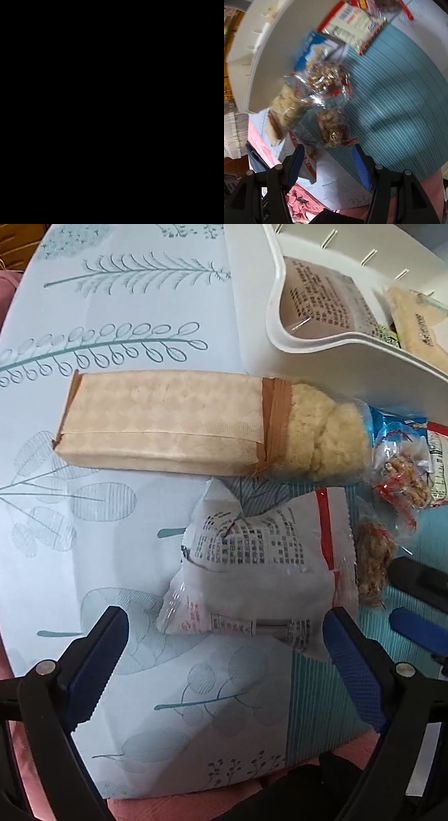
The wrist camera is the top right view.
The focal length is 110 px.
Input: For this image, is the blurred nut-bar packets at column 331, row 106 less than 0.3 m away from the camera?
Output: Yes.
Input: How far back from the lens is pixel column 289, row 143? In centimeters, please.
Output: 15.4 cm.
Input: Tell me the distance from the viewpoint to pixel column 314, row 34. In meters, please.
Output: 0.123 m.
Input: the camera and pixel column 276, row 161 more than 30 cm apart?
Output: Yes.
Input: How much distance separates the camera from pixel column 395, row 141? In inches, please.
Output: 5.2 in.
